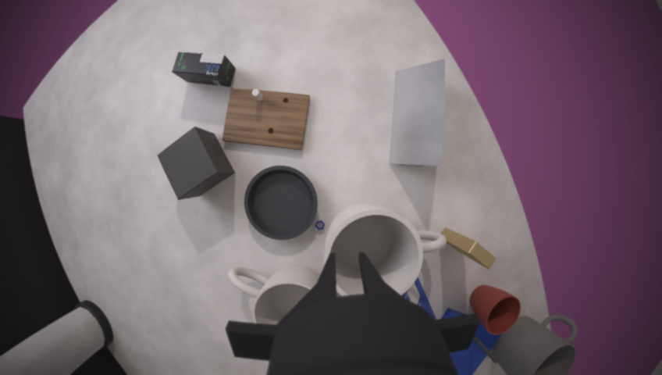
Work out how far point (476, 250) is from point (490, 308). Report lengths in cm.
9.3
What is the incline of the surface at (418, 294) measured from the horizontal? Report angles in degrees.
60
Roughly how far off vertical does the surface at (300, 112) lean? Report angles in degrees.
90
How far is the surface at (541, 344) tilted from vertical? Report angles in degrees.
2
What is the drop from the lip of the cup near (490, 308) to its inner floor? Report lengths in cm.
5.4
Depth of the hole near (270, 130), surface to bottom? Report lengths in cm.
0.5
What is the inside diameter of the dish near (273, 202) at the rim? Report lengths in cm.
7.3
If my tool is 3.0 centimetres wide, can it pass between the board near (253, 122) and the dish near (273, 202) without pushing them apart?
No
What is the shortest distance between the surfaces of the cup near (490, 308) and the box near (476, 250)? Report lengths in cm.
5.9
